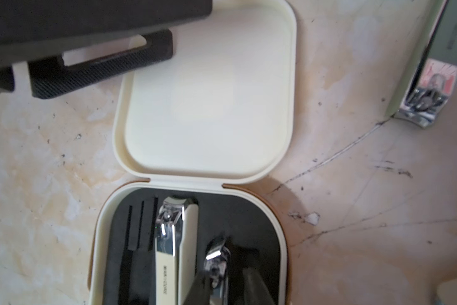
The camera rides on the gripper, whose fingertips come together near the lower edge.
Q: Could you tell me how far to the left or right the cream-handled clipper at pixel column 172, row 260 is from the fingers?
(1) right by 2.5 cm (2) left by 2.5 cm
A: 2
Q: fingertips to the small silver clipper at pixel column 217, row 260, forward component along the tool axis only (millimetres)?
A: 11 mm
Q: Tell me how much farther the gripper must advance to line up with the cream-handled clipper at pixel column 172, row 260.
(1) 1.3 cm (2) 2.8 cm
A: 1
